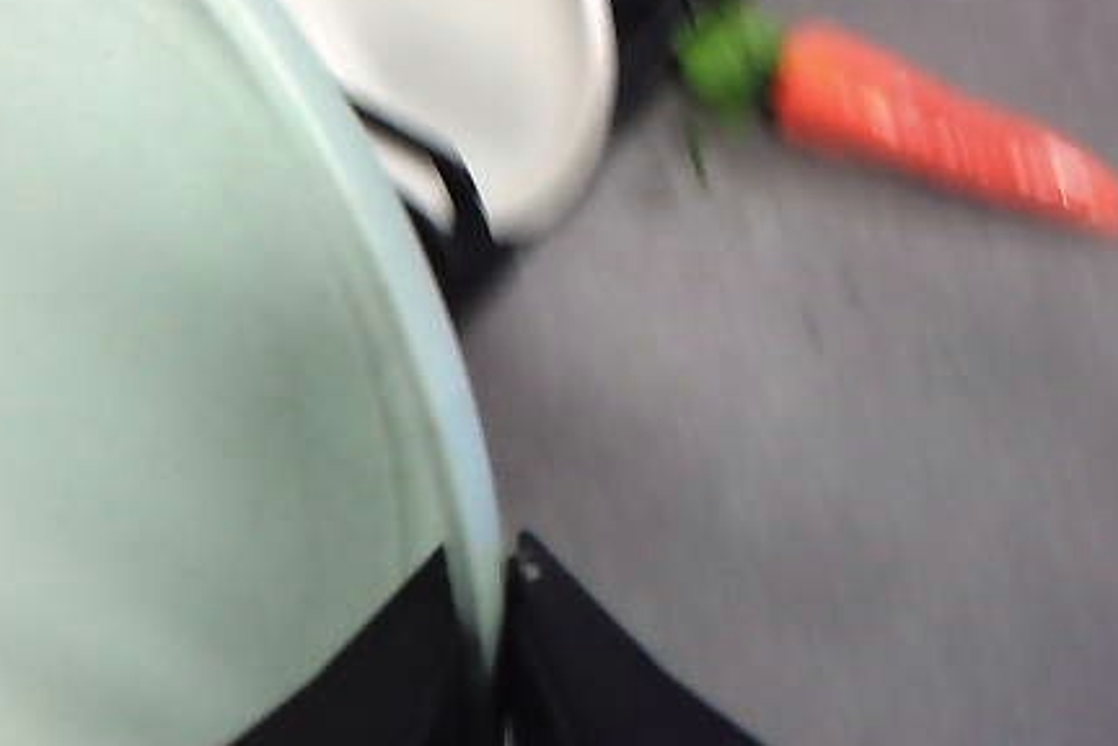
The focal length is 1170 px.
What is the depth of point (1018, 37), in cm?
47.8
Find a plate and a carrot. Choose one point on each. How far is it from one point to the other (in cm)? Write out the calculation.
Plate: pixel (60, 397), depth ≈ 17.6 cm
Carrot: pixel (842, 99), depth ≈ 45.3 cm
Difference across the image ≈ 22.3 cm
Depth difference = 45.3 - 17.6 = 27.7 cm
Total distance = sqrt(difference across the image^2 + depth difference^2) = sqrt(22.3^2 + 27.7^2) = 35.6 cm
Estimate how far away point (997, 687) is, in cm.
38.1
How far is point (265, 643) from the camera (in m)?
0.166
